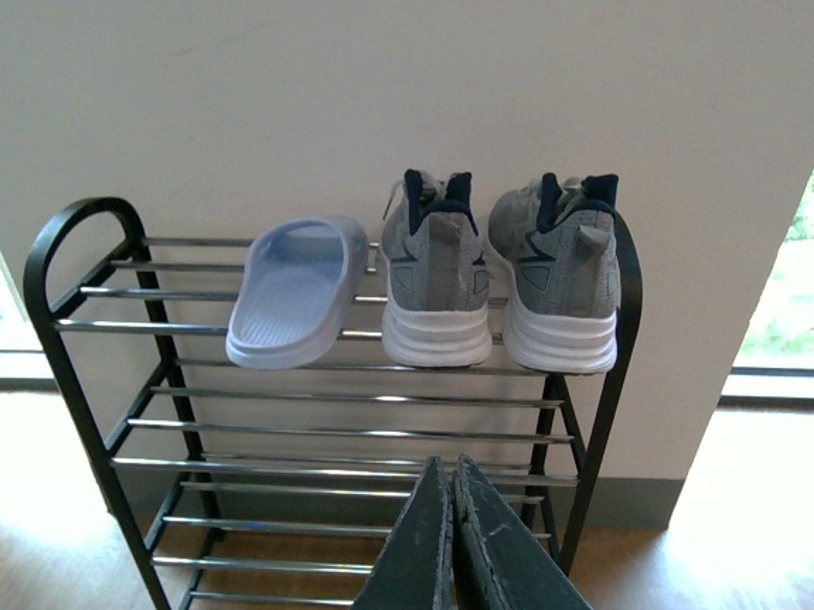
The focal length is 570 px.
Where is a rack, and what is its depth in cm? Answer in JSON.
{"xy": [198, 449], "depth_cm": 79.0}
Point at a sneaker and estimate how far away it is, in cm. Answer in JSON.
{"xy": [431, 265], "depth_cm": 36.2}
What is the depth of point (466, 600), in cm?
8.3
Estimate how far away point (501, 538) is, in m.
0.08
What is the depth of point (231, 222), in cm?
61.9
